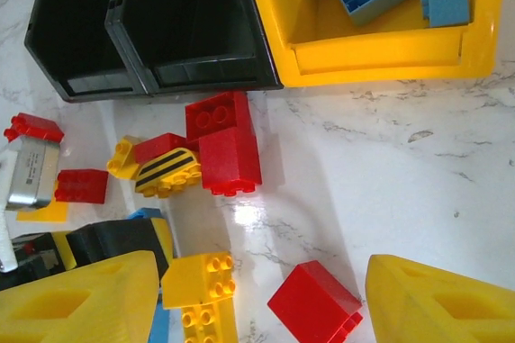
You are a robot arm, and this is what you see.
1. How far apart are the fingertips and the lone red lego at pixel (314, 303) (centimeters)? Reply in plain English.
The lone red lego at pixel (314, 303) lies roughly 12.0 centimeters from the fingertips.
